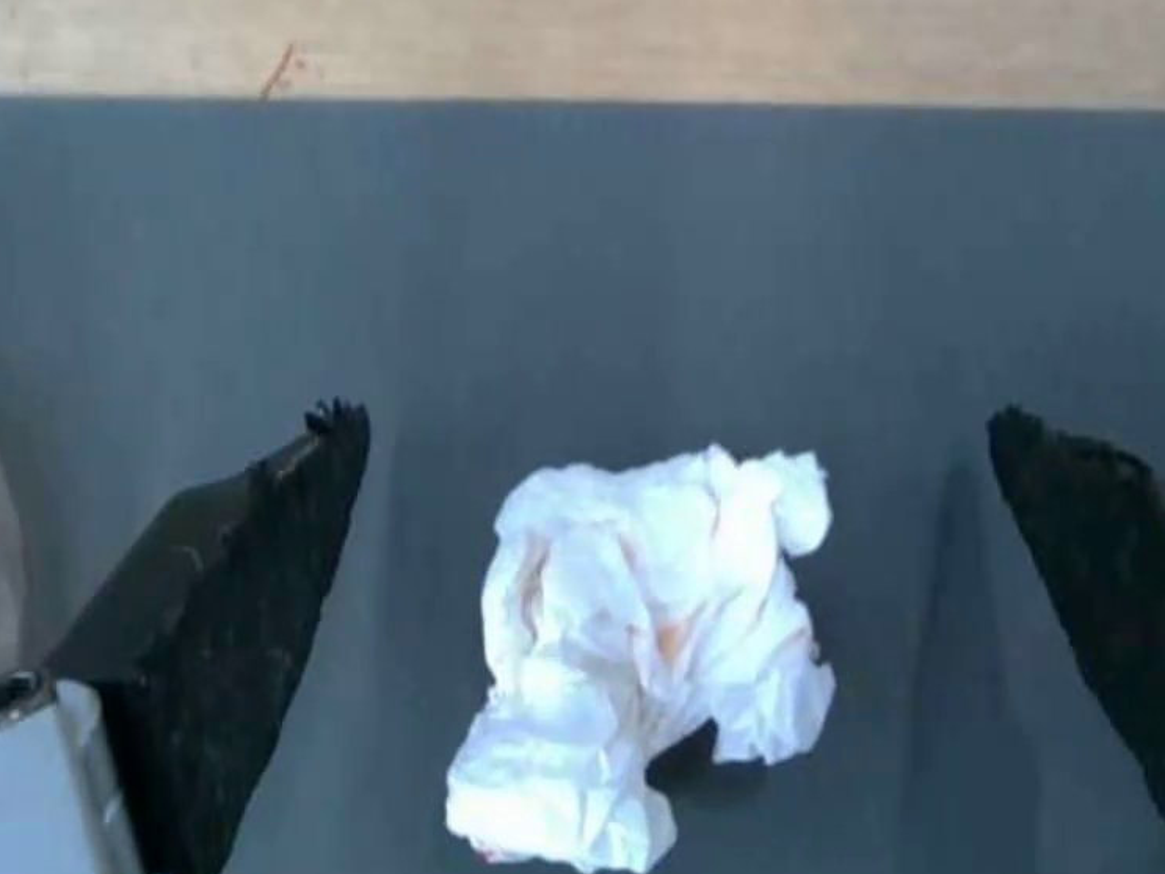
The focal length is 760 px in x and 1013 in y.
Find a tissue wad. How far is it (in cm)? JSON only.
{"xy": [649, 653], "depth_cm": 9.5}
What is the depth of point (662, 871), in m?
0.109
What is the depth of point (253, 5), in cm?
15.9
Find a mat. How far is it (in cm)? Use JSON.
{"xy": [651, 259], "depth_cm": 13.8}
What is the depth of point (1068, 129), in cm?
14.8
